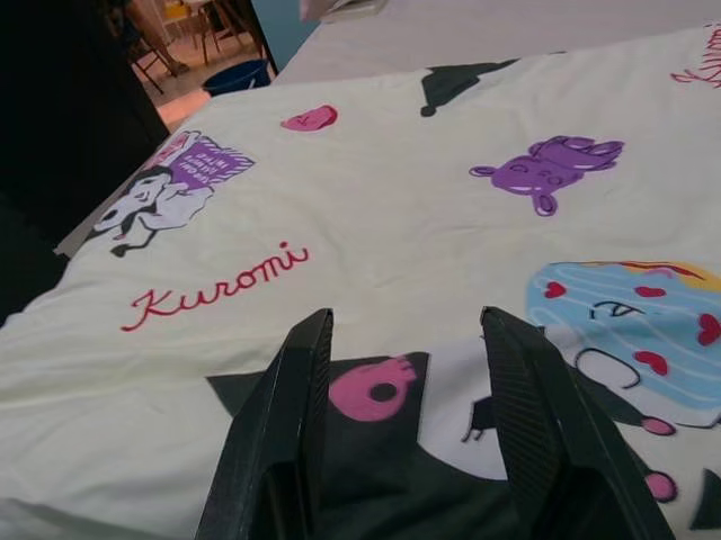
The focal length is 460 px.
* **pixel 693,350 depth from viewpoint:** 20.0 cm
* **depth order pixel 187,464 vs pixel 368,16 - farther:** pixel 368,16
* **pixel 380,210 observed depth:** 38.9 cm
* **viewer distance to pixel 384,494:** 17.7 cm
* **pixel 453,430 distance from lens:** 18.7 cm
